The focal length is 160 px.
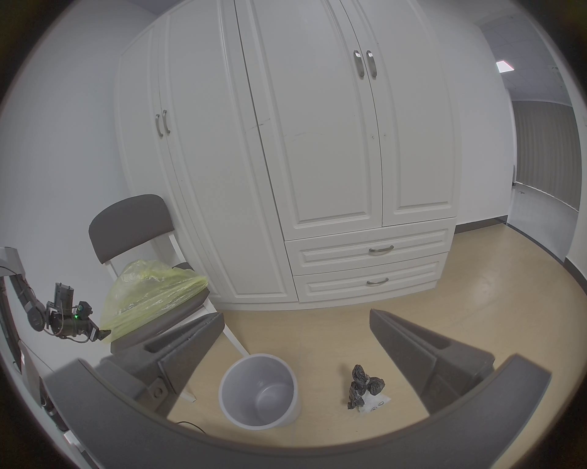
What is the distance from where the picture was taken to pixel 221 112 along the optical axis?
443 millimetres

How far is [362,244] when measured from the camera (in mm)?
620

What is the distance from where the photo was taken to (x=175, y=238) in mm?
645

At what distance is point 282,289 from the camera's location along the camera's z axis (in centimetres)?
76.2

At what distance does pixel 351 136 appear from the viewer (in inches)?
17.95

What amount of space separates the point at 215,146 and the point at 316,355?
3.059 feet

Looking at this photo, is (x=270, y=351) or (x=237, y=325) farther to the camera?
(x=237, y=325)

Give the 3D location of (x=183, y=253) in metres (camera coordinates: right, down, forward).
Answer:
(-0.582, 0.099, 0.728)

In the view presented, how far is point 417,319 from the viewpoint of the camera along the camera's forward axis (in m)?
0.597

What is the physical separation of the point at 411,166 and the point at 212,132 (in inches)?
29.02

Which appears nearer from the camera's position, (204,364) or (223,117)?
(223,117)

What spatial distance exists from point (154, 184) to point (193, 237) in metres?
0.321

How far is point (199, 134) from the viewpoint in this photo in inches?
18.86

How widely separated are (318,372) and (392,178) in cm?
80.1

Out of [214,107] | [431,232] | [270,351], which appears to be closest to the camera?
[214,107]

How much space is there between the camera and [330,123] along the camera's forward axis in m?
0.445

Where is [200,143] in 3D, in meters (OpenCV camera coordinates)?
(-0.354, -0.344, 0.494)

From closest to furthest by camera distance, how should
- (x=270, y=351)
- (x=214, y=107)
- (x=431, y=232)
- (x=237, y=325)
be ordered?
1. (x=214, y=107)
2. (x=431, y=232)
3. (x=270, y=351)
4. (x=237, y=325)

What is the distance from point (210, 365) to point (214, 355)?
0.196ft

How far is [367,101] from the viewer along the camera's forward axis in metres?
0.395

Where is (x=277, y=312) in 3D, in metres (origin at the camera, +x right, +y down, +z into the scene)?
(-0.093, 0.443, 0.846)

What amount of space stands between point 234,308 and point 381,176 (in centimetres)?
101.9

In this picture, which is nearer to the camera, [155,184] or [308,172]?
[308,172]
